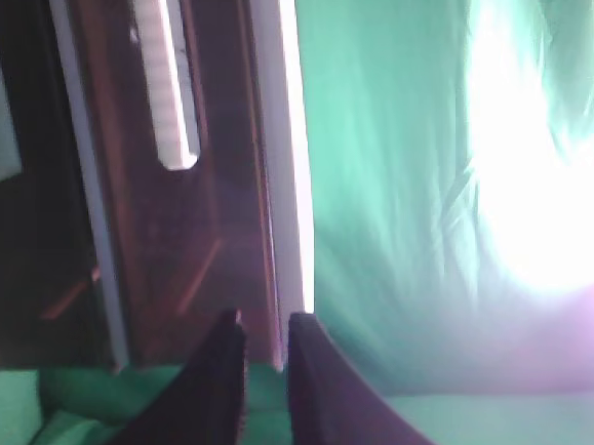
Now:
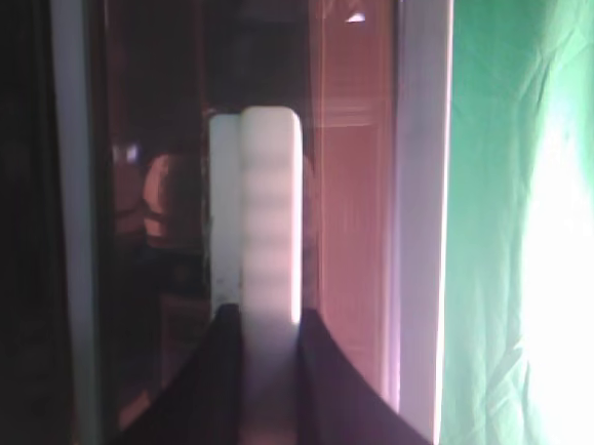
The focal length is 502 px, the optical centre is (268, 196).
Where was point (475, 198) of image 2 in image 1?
[421, 42]
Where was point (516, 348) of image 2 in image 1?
[465, 172]
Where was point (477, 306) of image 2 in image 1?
[429, 139]
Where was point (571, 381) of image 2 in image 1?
[517, 201]
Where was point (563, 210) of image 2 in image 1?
[502, 47]
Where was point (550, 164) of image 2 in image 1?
[487, 6]
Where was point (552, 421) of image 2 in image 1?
[502, 237]
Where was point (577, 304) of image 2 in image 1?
[518, 132]
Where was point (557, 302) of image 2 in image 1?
[500, 131]
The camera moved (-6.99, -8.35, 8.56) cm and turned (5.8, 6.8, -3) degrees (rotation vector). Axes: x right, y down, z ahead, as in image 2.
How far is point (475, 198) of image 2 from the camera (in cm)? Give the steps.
Match in image 1: (421, 42)
Lens distortion: small
With the camera's turn undone = (421, 42) rotated by (-5.8, -6.8, 3) degrees = (361, 106)
Shift in x = 361 - 475 = -114 px
Pixels from centre = 361 - 268 = 93 px
Depth = (focal length · move right - pixels from centre · move ahead) / shift = (502 · (-6.99) - 93 · 8.56) / (-114) = (-3508.98 - 796.08) / (-114) = -4305.06 / (-114) = 37.8 cm
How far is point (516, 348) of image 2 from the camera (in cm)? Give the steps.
Match in image 1: (465, 172)
Lens distortion: small
With the camera's turn undone = (465, 172) rotated by (-5.8, -6.8, 3) degrees = (399, 231)
Shift in x = 399 - 516 = -117 px
Pixels from centre = 399 - 268 = 131 px
Depth = (focal length · move right - pixels from centre · move ahead) / shift = (502 · (-6.99) - 131 · 8.56) / (-117) = (-3508.98 - 1121.36) / (-117) = -4630.34 / (-117) = 39.6 cm
